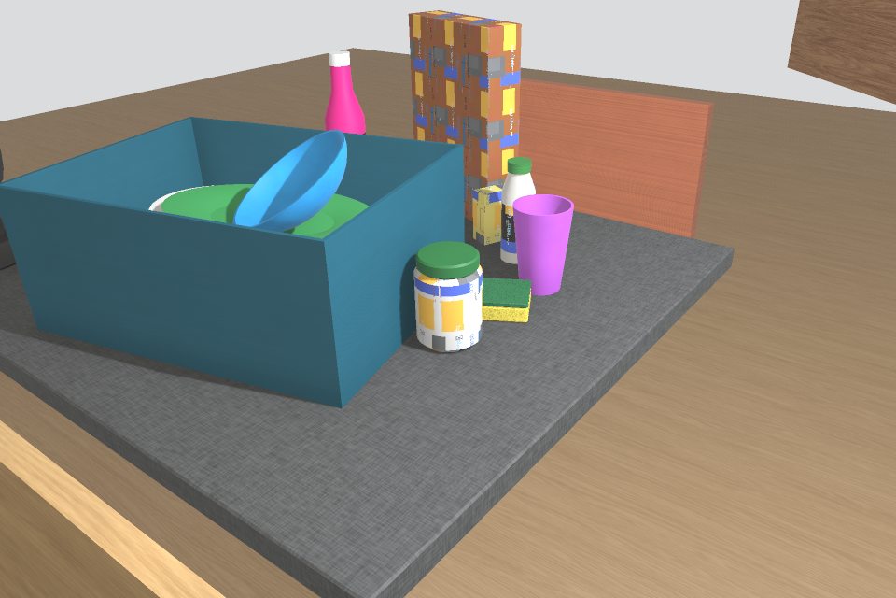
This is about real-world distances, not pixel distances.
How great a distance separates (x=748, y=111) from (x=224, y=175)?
166.22 inches

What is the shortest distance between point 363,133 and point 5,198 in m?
0.503

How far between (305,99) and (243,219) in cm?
453.5

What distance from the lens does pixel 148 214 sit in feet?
2.250

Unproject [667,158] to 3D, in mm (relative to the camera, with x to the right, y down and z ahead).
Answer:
(743, -475, 2505)

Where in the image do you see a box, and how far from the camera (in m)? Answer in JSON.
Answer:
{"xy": [468, 91], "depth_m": 1.018}

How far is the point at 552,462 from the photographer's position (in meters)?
1.718

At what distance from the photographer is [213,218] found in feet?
2.631

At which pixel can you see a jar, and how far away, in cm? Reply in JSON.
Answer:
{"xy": [448, 296], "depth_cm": 74.1}

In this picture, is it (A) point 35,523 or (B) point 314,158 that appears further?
(B) point 314,158

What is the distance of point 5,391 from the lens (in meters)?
2.027

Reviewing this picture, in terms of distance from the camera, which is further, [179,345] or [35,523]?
[179,345]

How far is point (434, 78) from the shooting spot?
1.078 metres

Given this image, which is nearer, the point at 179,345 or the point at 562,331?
the point at 179,345

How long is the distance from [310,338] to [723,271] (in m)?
0.589

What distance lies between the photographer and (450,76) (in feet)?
3.422

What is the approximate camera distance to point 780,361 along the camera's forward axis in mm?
2076

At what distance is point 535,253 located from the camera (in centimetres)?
85.8

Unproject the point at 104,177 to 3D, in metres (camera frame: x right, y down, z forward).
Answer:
(-0.410, -0.144, 0.884)
